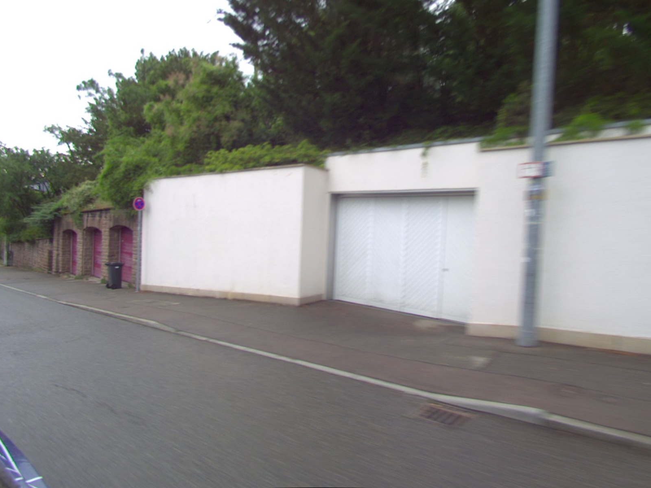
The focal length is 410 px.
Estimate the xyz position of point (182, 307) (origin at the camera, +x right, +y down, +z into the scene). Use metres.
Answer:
(-3.52, 1.53, 9.96)

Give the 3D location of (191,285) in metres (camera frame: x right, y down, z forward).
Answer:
(-3.85, 1.15, 11.65)

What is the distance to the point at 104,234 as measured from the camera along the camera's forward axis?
1637 cm

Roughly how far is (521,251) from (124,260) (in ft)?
48.7

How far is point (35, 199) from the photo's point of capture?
28.0m

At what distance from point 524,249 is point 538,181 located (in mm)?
1017

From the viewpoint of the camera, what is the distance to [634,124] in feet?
18.9

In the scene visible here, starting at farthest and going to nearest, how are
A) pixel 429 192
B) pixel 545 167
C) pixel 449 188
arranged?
pixel 429 192, pixel 449 188, pixel 545 167

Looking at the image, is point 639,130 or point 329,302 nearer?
point 639,130

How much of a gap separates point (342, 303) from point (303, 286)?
1122 mm

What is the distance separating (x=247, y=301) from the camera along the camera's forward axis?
9.95 metres

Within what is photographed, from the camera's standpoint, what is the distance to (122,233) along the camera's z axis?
53.2 ft

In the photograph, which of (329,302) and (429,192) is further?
(329,302)

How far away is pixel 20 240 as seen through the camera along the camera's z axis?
24.7m

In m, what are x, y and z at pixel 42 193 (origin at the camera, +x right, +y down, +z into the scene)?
(-19.90, -3.46, 28.40)

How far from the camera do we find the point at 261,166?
34.1ft

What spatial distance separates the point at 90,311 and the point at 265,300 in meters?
4.44

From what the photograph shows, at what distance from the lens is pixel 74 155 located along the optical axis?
1059 inches

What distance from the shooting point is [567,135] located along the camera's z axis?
6.20 metres

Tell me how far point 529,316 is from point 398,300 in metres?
3.32

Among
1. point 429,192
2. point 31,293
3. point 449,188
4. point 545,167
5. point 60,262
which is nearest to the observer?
point 545,167

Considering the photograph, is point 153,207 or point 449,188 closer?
point 449,188

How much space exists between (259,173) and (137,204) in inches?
223
